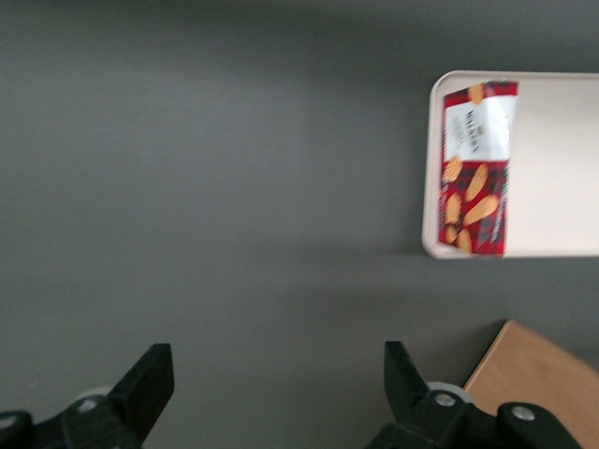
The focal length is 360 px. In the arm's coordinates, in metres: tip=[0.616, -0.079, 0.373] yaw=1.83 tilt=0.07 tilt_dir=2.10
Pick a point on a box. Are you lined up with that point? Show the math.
Box: pixel (477, 183)
Spot straight below the gripper: (276, 228)
Gap right in the image ≈ 0.254 m
Gap up in the image ≈ 0.064 m
Image right, in the arm's axes = (cos(yaw), sin(yaw)) = (cos(1.83), sin(1.83)) = (-0.256, 0.967)
Image up, in the arm's axes = (-sin(yaw), cos(yaw)) = (-0.967, -0.256)
Move = gap right * image right + gap up * image up = 0.254 * (-0.256, 0.967) + 0.064 * (-0.967, -0.256) = (-0.127, 0.229) m
Goal = tip + move = (0.616, -0.079) + (-0.127, 0.229) = (0.489, 0.150) m
Length of the move = sqrt((-0.127)^2 + 0.229^2) = 0.262 m
Lined up (within 0.02 m)? 0.262 >= 0.02, so no
